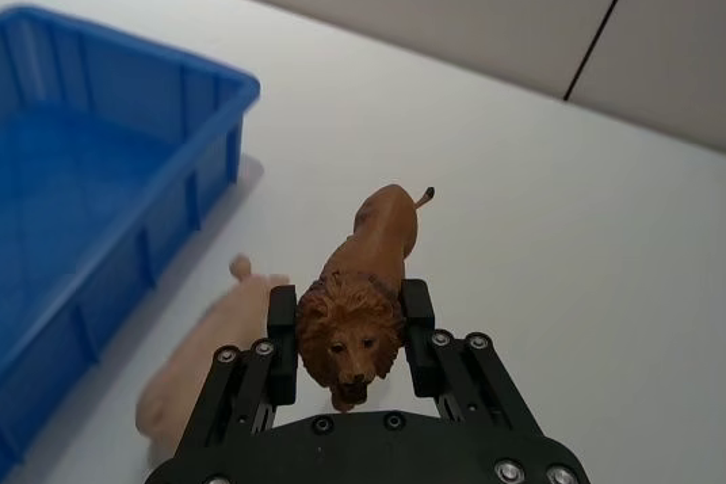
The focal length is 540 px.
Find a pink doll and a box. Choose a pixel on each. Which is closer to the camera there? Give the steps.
Pink doll: at (195, 370), depth ≈ 20.7 cm
Box: at (195, 194), depth ≈ 29.9 cm
Comparison: 20.7 < 29.9
Closer to the camera: pink doll
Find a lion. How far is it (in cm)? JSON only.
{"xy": [381, 236], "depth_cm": 18.0}
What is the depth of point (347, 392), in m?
0.148
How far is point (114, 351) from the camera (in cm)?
26.2
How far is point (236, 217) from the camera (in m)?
0.340
